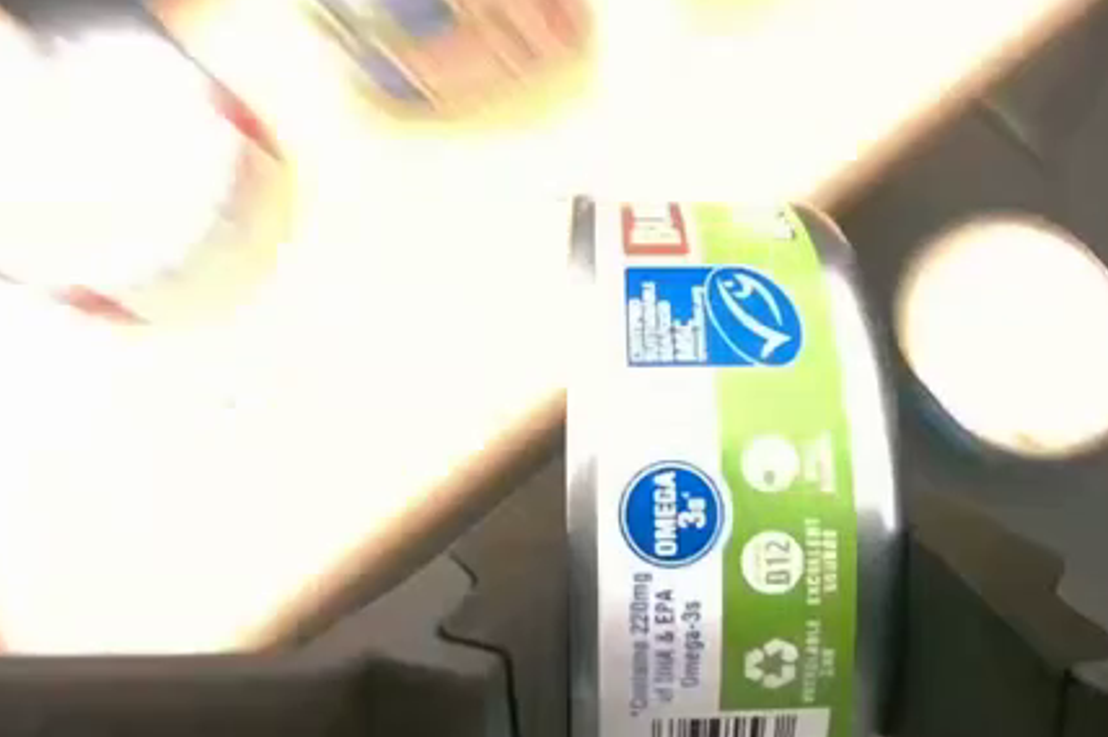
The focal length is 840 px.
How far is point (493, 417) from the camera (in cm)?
22.1
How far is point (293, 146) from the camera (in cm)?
25.4
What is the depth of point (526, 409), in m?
0.221
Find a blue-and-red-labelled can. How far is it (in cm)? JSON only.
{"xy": [112, 192], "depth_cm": 22.0}
